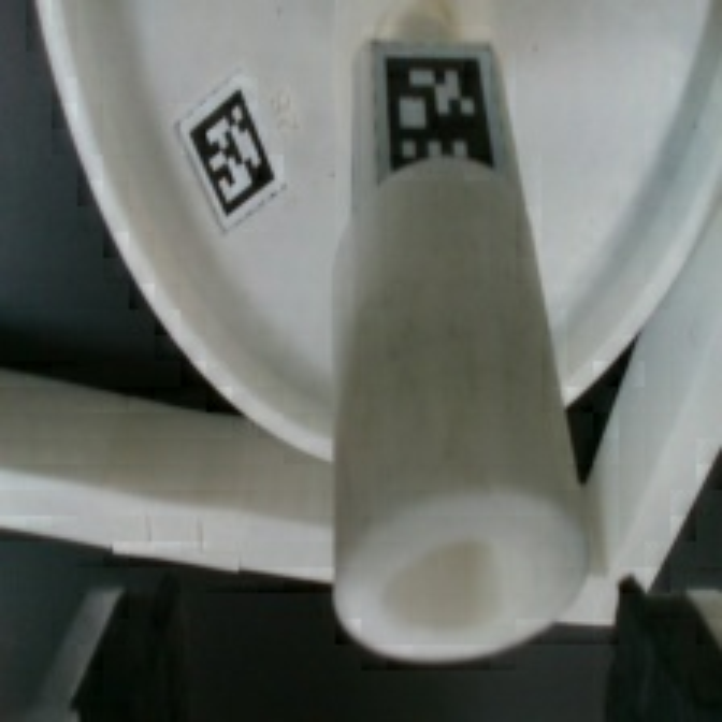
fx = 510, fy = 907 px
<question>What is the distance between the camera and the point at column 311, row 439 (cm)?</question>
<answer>~20.0 cm</answer>
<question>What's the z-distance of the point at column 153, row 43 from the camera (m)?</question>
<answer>~0.152 m</answer>
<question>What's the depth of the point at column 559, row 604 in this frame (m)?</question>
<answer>~0.085 m</answer>
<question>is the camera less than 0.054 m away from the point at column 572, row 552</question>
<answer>Nope</answer>
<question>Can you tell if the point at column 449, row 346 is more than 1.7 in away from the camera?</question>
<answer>Yep</answer>
